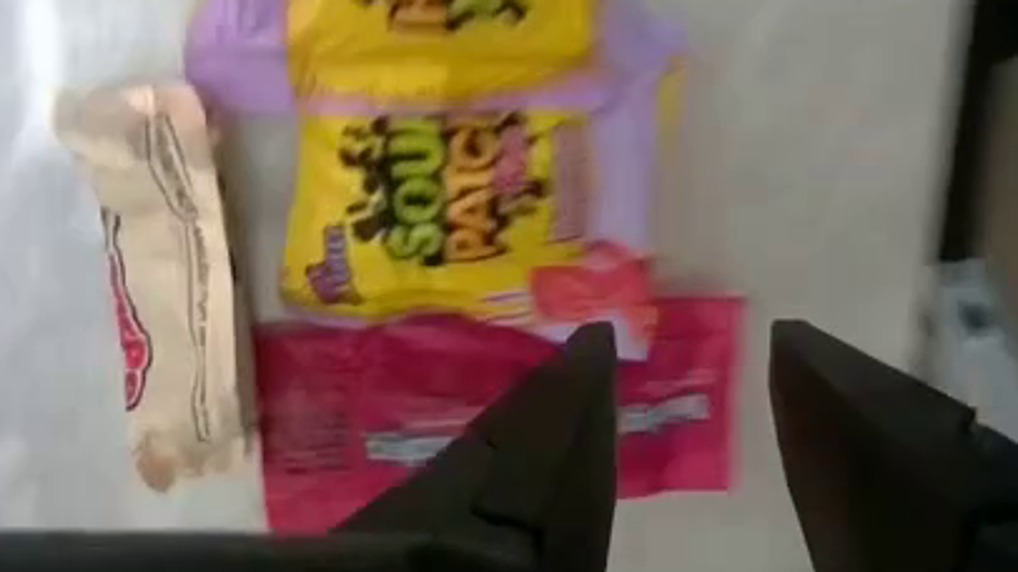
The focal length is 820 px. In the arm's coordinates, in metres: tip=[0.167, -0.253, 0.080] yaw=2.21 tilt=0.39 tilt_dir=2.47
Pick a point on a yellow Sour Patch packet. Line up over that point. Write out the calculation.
Yellow Sour Patch packet: pixel (442, 199)
Going straight down, the gripper lands at: (542, 241)
Error right in the picture: about -0.020 m
Error up in the picture: about 0.011 m
Picture right, in the arm's axes = (cos(yaw), sin(yaw)) = (cos(2.21), sin(2.21)) = (-0.597, 0.803)
Picture up, in the arm's axes = (-sin(yaw), cos(yaw)) = (-0.803, -0.597)
Move = error right * picture right + error up * picture up = -0.020 * (-0.597, 0.803) + 0.011 * (-0.803, -0.597) = (0.003, -0.023) m
Target = tip + move = (0.167, -0.253) + (0.003, -0.023) = (0.170, -0.276) m
Distance to move = sqrt(0.003^2 + (-0.023)^2) = 0.023 m
Lined up before moving (within 0.02 m)? 0.023 >= 0.02, so no
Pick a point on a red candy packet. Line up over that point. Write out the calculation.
Red candy packet: pixel (374, 392)
Going straight down, the gripper lands at: (542, 241)
Error right in the picture: about -0.036 m
Error up in the picture: about -0.030 m
Picture right, in the arm's axes = (cos(yaw), sin(yaw)) = (cos(2.21), sin(2.21)) = (-0.597, 0.803)
Picture up, in the arm's axes = (-sin(yaw), cos(yaw)) = (-0.803, -0.597)
Move = error right * picture right + error up * picture up = -0.036 * (-0.597, 0.803) + (-0.030) * (-0.803, -0.597) = (0.046, -0.011) m
Target = tip + move = (0.167, -0.253) + (0.046, -0.011) = (0.213, -0.264) m
Distance to move = sqrt(0.046^2 + (-0.011)^2) = 0.047 m
Lined up before moving (within 0.02 m)? 0.047 >= 0.02, so no
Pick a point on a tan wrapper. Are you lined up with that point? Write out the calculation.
Tan wrapper: pixel (136, 131)
Going straight down, the gripper lands at: (542, 241)
Error right in the picture: about -0.073 m
Error up in the picture: about 0.026 m
Picture right, in the arm's axes = (cos(yaw), sin(yaw)) = (cos(2.21), sin(2.21)) = (-0.597, 0.803)
Picture up, in the arm's axes = (-sin(yaw), cos(yaw)) = (-0.803, -0.597)
Move = error right * picture right + error up * picture up = -0.073 * (-0.597, 0.803) + 0.026 * (-0.803, -0.597) = (0.023, -0.074) m
Target = tip + move = (0.167, -0.253) + (0.023, -0.074) = (0.190, -0.327) m
Distance to move = sqrt(0.023^2 + (-0.074)^2) = 0.077 m
Lined up (within 0.02 m)? 0.077 >= 0.02, so no
